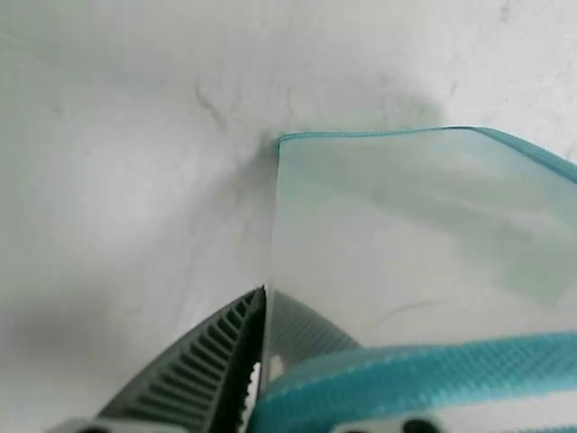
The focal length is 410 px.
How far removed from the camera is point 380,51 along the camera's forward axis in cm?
25.6

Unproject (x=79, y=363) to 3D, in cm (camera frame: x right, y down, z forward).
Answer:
(-13.7, 9.7, 27.0)

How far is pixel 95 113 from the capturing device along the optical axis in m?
0.255

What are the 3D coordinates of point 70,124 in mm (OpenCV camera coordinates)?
(-135, -58, 255)

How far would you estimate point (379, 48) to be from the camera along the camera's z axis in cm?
25.5

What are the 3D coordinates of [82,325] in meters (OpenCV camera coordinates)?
(-0.134, 0.070, 0.267)

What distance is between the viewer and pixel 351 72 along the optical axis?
256 millimetres

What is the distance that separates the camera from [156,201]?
0.854ft

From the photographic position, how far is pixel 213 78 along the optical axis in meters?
0.254

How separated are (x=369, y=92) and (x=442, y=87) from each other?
0.152ft

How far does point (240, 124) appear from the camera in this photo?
257 mm

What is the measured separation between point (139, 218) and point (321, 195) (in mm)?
129

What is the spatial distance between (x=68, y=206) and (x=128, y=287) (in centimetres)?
6.4

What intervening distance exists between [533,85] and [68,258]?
31.7 centimetres

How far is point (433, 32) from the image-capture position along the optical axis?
10.05 inches

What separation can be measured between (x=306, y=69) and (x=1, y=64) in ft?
0.619

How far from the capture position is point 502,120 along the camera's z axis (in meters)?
0.262

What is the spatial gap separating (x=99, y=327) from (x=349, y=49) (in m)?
0.240
